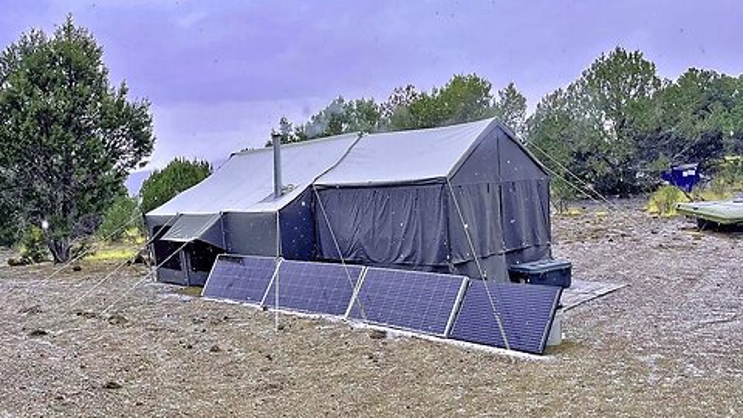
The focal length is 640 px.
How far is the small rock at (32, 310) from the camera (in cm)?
878.9
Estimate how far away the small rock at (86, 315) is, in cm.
839.8
